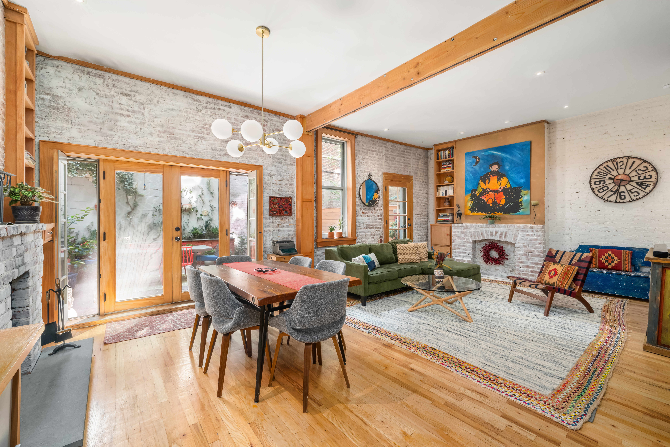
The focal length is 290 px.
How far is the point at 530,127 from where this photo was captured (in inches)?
227

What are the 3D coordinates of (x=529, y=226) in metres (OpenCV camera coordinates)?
(3.83, 0.05, 5.67)

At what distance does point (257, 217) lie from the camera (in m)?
4.82

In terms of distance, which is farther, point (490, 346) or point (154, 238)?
point (154, 238)

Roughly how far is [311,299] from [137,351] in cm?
216

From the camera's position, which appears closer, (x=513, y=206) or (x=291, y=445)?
(x=291, y=445)

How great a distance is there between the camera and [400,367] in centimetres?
254

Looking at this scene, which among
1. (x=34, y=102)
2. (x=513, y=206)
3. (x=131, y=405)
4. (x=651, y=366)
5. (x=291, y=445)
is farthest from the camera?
(x=513, y=206)

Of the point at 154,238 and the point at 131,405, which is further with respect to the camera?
the point at 154,238

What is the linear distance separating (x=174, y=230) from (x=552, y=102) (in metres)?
6.34

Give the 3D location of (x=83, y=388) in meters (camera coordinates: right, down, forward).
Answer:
(-1.90, 1.25, 2.17)

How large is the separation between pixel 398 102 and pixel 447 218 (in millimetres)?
3693

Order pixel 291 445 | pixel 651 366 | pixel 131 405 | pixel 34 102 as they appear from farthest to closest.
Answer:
pixel 34 102
pixel 651 366
pixel 131 405
pixel 291 445

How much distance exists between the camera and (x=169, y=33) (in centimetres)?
298

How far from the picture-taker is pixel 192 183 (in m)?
4.46

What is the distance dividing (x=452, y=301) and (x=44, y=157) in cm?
547

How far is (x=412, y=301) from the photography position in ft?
14.5

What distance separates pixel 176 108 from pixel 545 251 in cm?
689

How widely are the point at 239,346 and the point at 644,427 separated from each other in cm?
318

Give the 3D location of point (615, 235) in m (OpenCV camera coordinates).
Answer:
(4.85, 0.20, 4.99)

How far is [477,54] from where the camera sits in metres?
2.83

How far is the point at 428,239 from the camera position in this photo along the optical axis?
797cm

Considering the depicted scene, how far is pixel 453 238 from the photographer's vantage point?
22.8 ft
